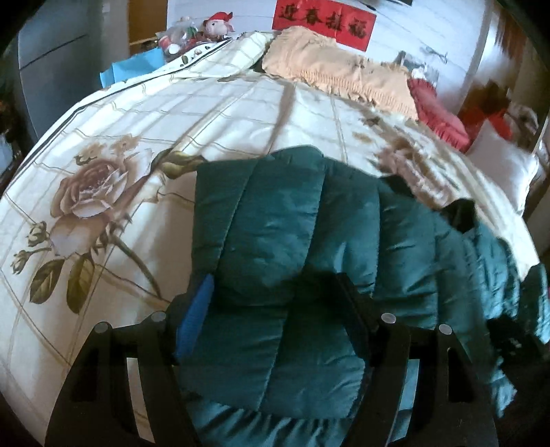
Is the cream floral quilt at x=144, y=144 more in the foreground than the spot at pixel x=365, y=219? no
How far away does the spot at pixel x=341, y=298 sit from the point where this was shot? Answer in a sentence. The camera's distance to the spot at pixel x=341, y=298 comes out to 9.2 centimetres.
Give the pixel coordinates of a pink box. I don't see a pink box.
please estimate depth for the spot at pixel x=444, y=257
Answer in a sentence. The range from the camera to the spot at pixel x=444, y=257 is 11.5 centimetres.
